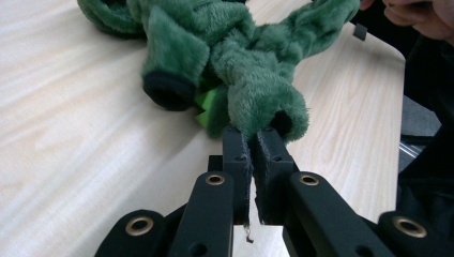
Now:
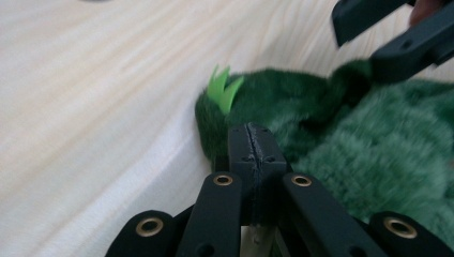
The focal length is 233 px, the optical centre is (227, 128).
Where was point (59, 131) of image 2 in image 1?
out of view
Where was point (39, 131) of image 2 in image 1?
out of view
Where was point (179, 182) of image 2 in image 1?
[56, 33]
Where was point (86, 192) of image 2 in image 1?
out of view
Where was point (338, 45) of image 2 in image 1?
moved
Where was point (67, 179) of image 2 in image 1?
out of view
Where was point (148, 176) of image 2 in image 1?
[34, 26]
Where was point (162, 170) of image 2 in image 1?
[45, 26]
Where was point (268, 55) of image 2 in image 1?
out of view
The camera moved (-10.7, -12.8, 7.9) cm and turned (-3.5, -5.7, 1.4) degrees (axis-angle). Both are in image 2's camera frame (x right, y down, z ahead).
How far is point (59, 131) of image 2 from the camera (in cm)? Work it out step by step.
Same point in image 1: out of view, so can't triangulate
Estimated depth ≈ 14.1 cm
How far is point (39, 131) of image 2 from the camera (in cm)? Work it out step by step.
Same point in image 1: out of view, so can't triangulate
Estimated depth ≈ 13.9 cm
